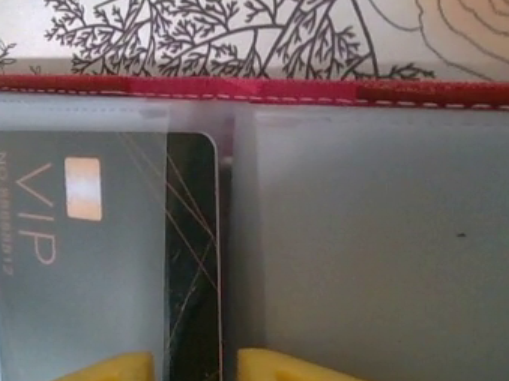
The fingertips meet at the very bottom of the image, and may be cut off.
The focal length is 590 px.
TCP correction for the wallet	right by 3.2 cm, up by 2.9 cm
